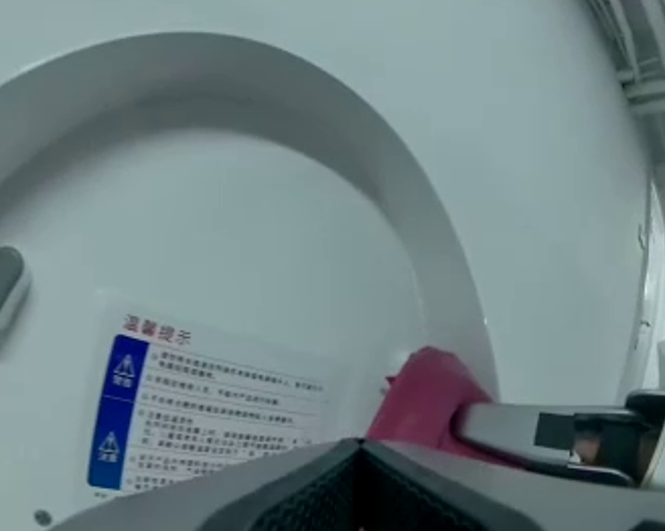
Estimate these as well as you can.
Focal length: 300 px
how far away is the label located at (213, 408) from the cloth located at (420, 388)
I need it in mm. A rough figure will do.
125 millimeters.
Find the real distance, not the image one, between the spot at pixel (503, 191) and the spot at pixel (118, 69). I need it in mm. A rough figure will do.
603 millimeters.
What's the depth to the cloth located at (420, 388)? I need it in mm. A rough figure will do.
179 millimeters.
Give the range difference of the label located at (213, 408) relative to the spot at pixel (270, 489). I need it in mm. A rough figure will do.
88 millimeters.
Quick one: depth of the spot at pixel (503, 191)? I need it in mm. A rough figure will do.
538 millimeters.
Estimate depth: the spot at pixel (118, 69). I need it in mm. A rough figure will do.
122 millimeters.
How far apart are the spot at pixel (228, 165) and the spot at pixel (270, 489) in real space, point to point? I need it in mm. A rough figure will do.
174 millimeters.
